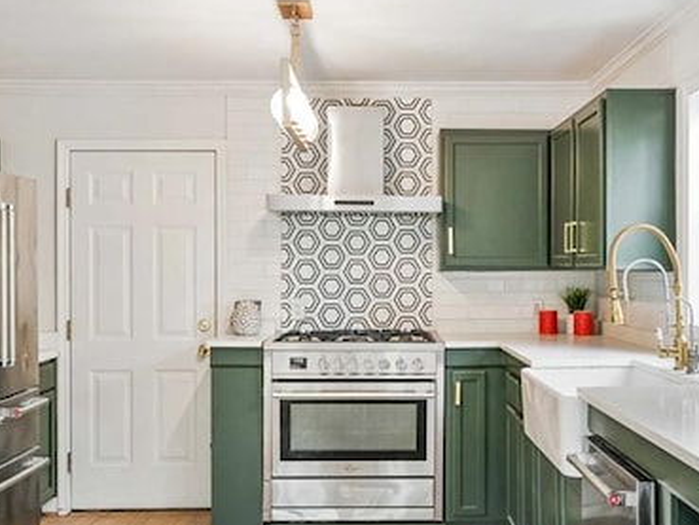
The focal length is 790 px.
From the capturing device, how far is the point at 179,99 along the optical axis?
4.67 meters

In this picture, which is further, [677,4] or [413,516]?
[413,516]

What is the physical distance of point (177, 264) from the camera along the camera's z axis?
462cm

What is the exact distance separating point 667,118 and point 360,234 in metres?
1.88

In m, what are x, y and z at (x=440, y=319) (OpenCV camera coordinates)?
(0.53, 0.33, 4.58)

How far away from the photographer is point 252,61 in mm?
4158

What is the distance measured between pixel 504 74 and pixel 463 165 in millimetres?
543

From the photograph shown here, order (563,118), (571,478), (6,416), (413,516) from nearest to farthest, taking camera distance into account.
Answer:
1. (571,478)
2. (6,416)
3. (413,516)
4. (563,118)

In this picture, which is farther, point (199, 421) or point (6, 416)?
point (199, 421)

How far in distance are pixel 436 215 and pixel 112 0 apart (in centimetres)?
208

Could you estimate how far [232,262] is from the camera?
181 inches

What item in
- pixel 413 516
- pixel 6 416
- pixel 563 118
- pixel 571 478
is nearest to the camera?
pixel 571 478

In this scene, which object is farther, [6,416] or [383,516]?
[383,516]

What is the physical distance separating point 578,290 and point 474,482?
1304mm

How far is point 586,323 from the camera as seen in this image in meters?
4.28

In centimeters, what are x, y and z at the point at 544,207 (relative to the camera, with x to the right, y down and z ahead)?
(108, -30, 431)

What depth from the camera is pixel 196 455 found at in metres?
4.57

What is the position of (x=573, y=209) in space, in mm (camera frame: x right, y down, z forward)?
(1112, -264, 3870)

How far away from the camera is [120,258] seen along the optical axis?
464 cm

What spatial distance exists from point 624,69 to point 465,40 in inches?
34.8

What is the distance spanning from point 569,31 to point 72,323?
312 centimetres

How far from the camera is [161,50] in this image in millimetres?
3976

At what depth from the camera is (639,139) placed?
3305 millimetres
